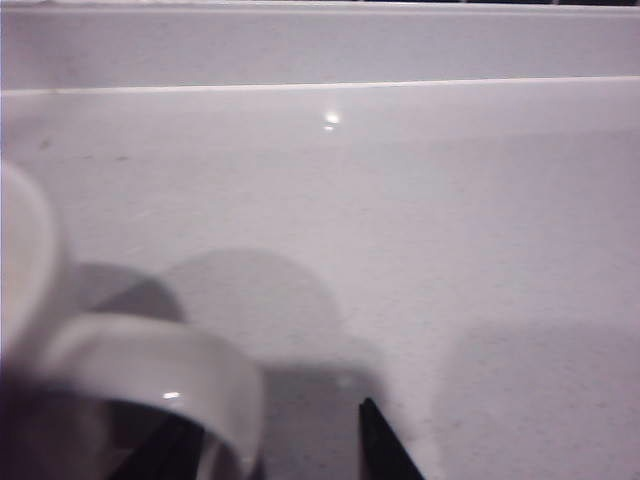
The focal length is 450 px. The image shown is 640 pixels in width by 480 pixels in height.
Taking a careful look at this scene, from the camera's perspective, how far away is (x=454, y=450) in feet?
0.496

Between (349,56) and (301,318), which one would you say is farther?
(349,56)

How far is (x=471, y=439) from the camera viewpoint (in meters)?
0.154

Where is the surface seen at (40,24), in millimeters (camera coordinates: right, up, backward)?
(-174, 131, -277)

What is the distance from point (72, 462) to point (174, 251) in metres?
0.095

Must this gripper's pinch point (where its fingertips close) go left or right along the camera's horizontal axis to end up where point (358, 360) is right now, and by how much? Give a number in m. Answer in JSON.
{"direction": "right", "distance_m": 0.021}

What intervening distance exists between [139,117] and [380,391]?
0.752ft

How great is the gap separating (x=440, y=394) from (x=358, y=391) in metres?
0.030

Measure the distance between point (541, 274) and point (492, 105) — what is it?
0.173 m

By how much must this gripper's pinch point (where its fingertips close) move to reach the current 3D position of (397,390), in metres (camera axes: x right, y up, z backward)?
(0.035, -0.018, -0.070)

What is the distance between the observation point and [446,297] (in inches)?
7.86

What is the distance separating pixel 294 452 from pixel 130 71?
270mm

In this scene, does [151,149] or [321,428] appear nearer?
[321,428]

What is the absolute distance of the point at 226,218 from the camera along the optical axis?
0.227 metres

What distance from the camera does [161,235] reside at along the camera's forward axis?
21.4 centimetres

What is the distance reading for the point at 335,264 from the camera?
20.9 cm

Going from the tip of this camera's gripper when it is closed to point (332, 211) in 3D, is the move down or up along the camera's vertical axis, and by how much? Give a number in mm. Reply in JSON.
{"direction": "up", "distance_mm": 51}

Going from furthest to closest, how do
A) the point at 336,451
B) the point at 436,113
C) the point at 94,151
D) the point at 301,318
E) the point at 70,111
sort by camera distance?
the point at 436,113, the point at 70,111, the point at 94,151, the point at 301,318, the point at 336,451

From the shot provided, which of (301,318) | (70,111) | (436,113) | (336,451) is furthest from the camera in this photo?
(436,113)

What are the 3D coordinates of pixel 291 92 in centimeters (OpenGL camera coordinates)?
(-2.5, 10.6, -33.1)

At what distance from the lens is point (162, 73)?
1.022 ft

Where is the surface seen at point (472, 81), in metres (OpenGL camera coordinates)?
(0.117, 0.125, -0.363)

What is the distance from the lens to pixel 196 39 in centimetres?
30.1

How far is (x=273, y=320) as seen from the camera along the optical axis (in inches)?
7.24

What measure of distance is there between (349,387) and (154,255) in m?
0.105

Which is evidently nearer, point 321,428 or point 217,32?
point 321,428

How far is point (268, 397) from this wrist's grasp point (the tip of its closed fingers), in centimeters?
6.8
